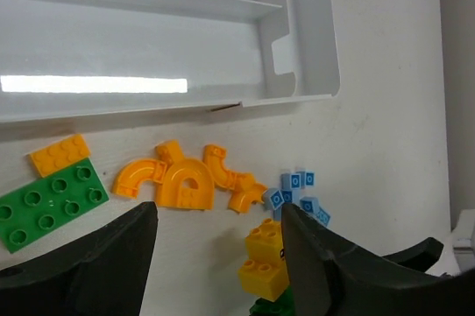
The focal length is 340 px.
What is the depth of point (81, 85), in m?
0.22
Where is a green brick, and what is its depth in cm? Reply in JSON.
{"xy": [23, 215], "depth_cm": 19.4}
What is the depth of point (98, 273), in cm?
8.5
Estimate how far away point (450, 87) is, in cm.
65.6
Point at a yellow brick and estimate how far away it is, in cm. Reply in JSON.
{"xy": [68, 151], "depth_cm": 21.1}
